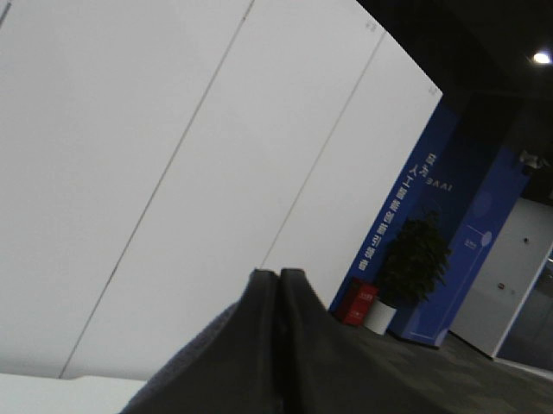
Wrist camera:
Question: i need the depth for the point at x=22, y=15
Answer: 29.8 in.

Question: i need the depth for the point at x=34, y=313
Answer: 37.7 in.

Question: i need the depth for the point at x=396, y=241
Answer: 223.5 in.

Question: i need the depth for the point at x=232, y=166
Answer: 43.3 in.

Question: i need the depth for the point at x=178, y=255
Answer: 43.5 in.

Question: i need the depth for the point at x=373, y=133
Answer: 53.2 in.

